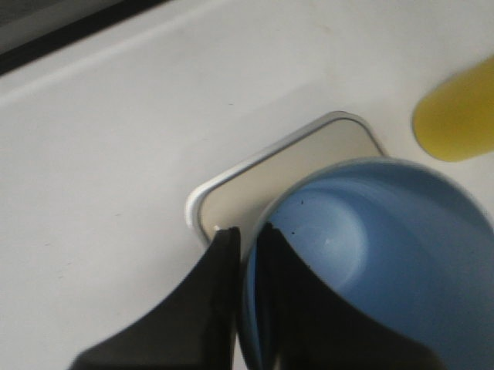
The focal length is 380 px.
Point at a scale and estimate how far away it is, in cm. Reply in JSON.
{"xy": [293, 166], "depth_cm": 25.6}
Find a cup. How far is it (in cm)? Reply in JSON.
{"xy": [371, 255], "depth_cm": 18.3}
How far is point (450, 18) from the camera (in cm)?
33.6
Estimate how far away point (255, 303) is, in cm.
11.1
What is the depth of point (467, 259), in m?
0.158
